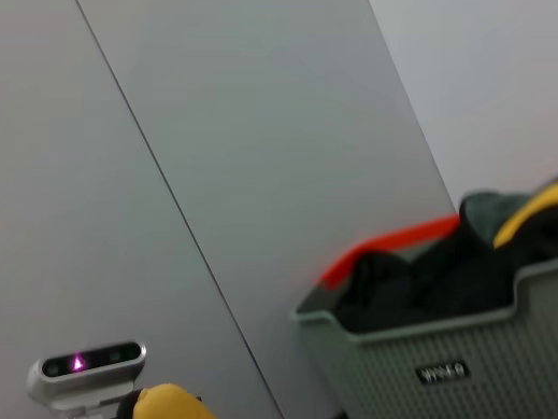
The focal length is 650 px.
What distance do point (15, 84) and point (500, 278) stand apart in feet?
1.949

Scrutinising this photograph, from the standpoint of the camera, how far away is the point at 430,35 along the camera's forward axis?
900mm

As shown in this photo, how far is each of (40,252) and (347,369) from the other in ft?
1.279

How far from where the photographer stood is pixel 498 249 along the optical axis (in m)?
0.730

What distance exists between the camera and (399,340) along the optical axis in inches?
27.14

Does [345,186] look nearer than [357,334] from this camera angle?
No

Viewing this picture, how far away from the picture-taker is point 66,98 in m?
0.805

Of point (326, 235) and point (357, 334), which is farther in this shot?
point (326, 235)

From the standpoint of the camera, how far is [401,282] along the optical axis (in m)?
0.770

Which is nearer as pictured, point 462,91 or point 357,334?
point 357,334

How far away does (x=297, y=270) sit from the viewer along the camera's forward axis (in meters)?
0.906

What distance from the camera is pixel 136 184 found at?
830 millimetres

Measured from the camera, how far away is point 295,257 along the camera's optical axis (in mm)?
905

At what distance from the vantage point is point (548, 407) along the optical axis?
64.7cm

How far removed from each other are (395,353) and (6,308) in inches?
17.69

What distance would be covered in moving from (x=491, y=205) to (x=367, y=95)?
0.260 metres

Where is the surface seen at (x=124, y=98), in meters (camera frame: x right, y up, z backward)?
(-0.199, 0.142, -0.832)

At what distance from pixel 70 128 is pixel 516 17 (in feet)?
1.813

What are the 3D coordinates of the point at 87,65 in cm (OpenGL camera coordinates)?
(-24.1, 18.2, -81.8)

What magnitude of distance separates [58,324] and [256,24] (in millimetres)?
477

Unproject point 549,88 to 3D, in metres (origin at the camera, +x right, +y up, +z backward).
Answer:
(0.318, 0.141, -0.778)
